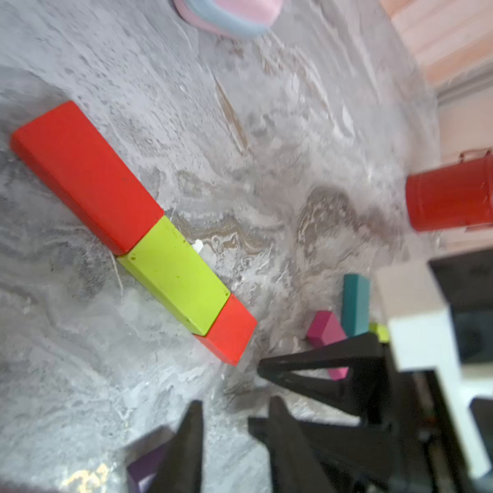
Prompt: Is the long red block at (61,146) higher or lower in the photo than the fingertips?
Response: higher

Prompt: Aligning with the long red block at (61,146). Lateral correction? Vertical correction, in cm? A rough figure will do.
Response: 7 to the left, then 7 up

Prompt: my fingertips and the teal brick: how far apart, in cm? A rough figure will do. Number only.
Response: 22

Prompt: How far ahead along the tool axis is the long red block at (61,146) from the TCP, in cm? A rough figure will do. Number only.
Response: 6

